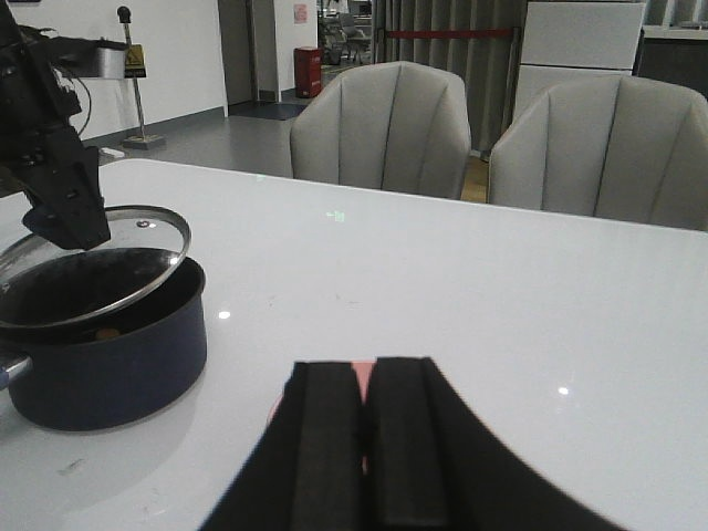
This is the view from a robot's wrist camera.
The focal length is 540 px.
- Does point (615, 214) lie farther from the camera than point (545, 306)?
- Yes
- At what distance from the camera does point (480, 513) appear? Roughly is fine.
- About 66 mm
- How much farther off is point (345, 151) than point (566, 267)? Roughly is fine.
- About 771 mm
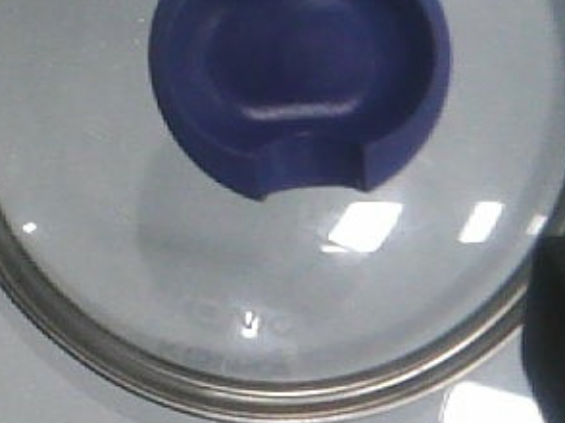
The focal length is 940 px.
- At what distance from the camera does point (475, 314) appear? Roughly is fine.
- About 255 mm
